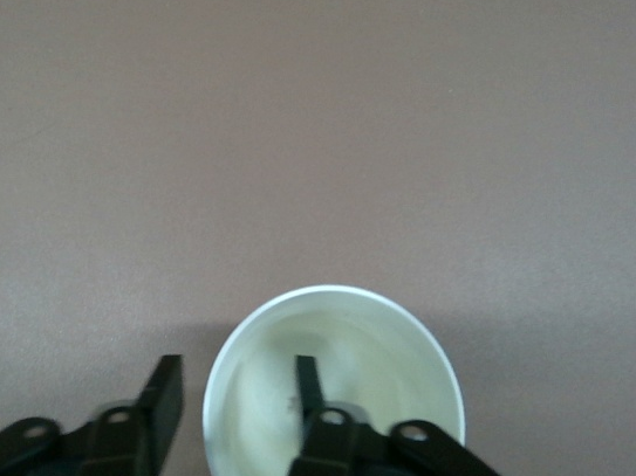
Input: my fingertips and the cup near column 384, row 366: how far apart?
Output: 0.057m
